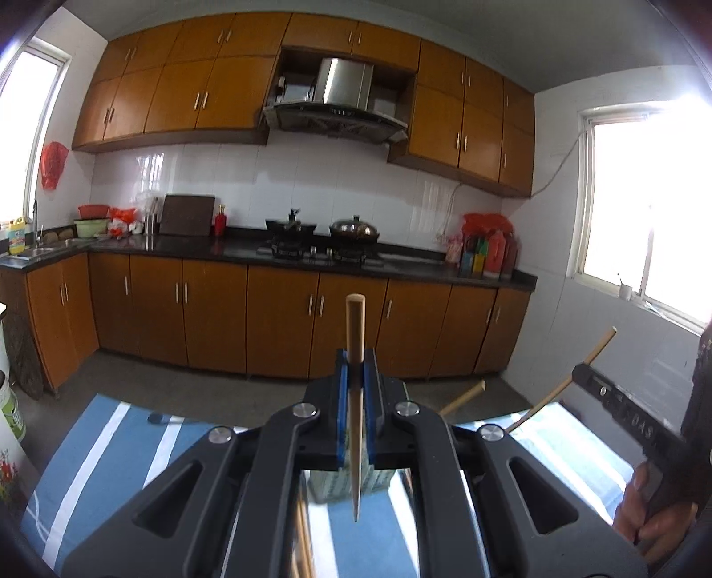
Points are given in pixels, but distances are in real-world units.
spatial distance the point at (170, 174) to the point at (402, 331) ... 2.00m
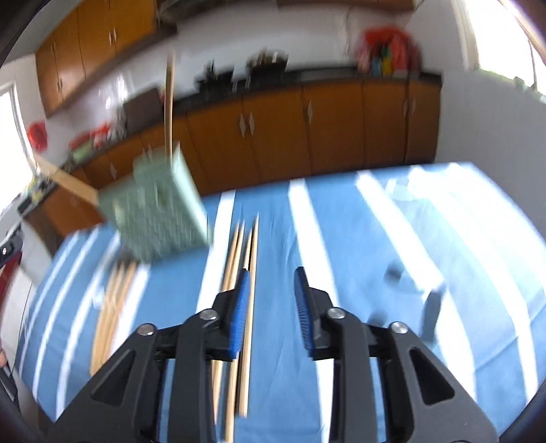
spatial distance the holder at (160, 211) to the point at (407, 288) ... 0.31m
